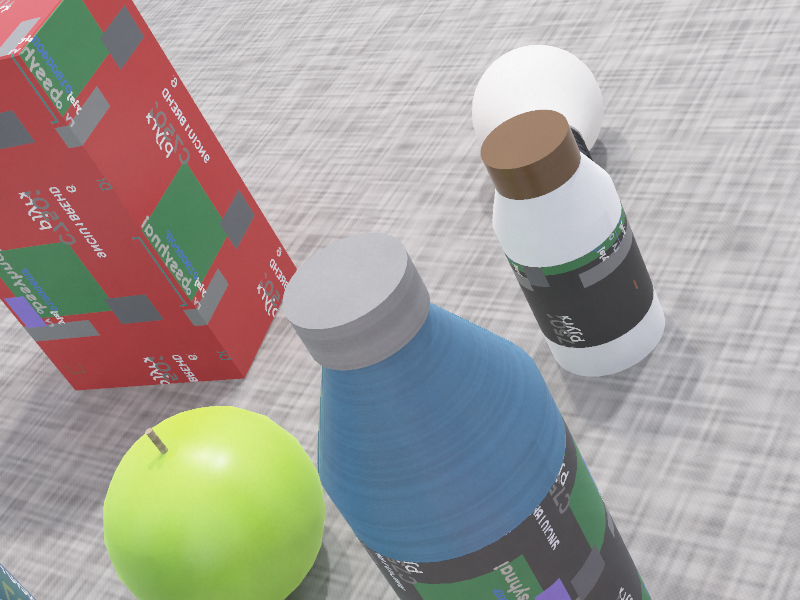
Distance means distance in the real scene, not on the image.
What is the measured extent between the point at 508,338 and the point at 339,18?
1.066 feet

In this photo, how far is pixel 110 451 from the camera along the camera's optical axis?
1.769 ft

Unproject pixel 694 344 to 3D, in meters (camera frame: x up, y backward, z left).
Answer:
(-0.015, -0.449, -0.102)

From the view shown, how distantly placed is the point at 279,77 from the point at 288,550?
0.380 metres

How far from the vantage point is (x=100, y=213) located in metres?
0.487

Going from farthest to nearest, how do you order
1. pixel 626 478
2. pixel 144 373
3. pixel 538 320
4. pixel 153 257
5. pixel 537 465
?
1. pixel 144 373
2. pixel 153 257
3. pixel 538 320
4. pixel 626 478
5. pixel 537 465

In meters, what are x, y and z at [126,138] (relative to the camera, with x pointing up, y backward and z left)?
(0.061, -0.484, 0.103)

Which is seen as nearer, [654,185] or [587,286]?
[587,286]

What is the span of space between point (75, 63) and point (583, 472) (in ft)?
0.824

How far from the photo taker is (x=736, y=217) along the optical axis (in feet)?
1.599

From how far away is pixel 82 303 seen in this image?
53.1 centimetres

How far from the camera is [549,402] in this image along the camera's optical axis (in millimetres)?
304

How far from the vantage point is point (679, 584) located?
38.1cm

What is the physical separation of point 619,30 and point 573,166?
227 mm

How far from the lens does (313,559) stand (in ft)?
1.396

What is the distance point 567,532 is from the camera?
0.309 meters

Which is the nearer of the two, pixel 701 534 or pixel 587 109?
pixel 701 534
